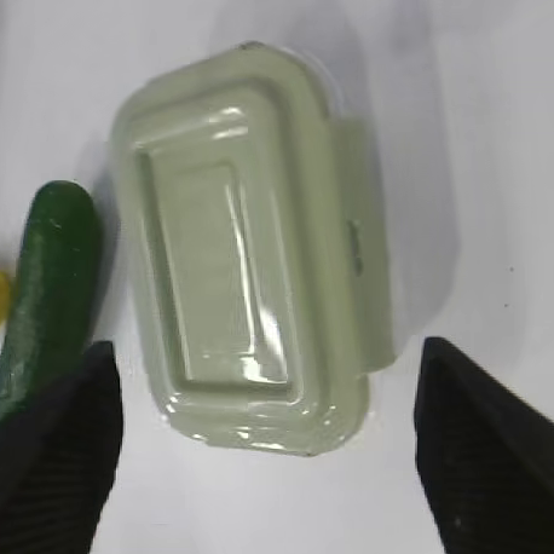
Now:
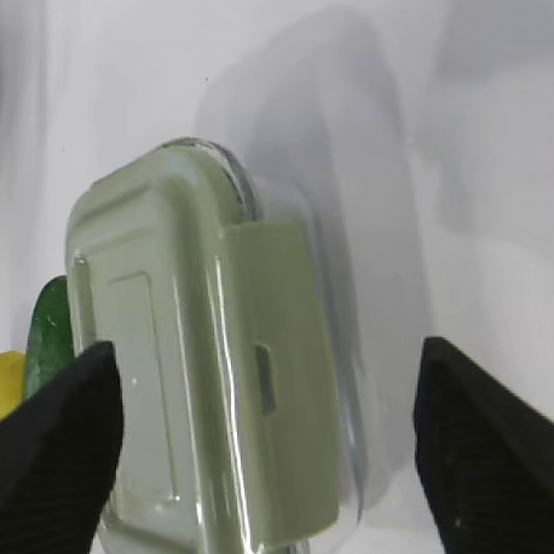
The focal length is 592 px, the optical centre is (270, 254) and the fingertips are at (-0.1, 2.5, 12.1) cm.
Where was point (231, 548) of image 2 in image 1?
[328, 377]
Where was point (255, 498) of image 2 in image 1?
[350, 337]
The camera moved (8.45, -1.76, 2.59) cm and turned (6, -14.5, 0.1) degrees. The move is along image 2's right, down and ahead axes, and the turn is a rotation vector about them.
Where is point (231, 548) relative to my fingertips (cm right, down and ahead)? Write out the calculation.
In image 1: (328, 377)
Lens distortion: small
With the camera's turn undone = (328, 377) rotated by (-6, 14.5, -0.1) degrees = (491, 453)
Disparity in x = 491 − 231 = 260 px
Pixels from centre = 491 − 270 = 221 px
Depth = (focal length × move right − pixels from centre × move ahead) ÷ disparity = (592 × 8.45 − 221 × 2.59) ÷ 260 = (5002.4 − 572.39) ÷ 260 = 4430.01 ÷ 260 = 17.0 cm
Right of the camera = (x − centre x) × depth ÷ focal length = (231 − 270) × 17.0 ÷ 592 = -1.1 cm
Down from the camera = (y − centre y) × depth ÷ focal length = (548 − 254) × 17.0 ÷ 592 = 8.4 cm
Offset = (right, down, depth) − fingertips = (-1.1, 8.4, 17.0) − (-0.1, 2.5, 12.1) = (-1.0, 5.9, 4.9) cm
Between the fingers? no
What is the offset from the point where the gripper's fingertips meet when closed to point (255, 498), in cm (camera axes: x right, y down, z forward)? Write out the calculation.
In image 1: (350, 337)
Lens distortion: small
With the camera's turn undone = (350, 337) rotated by (-6, 14.5, -0.1) degrees = (516, 410)
Disparity in x = 516 − 255 = 261 px
Pixels from centre = 516 − 270 = 246 px
Depth = (focal length × move right − pixels from centre × move ahead) ÷ disparity = (592 × 8.45 − 246 × 2.59) ÷ 261 = (5002.4 − 637.14) ÷ 261 = 4365.26 ÷ 261 = 16.7 cm
Right of the camera = (x − centre x) × depth ÷ focal length = (255 − 270) × 16.7 ÷ 592 = -0.4 cm
Down from the camera = (y − centre y) × depth ÷ focal length = (498 − 254) × 16.7 ÷ 592 = 6.9 cm
Offset = (right, down, depth) − fingertips = (-0.4, 6.9, 16.7) − (-0.1, 2.5, 12.1) = (-0.3, 4.4, 4.6) cm
Between the fingers? no
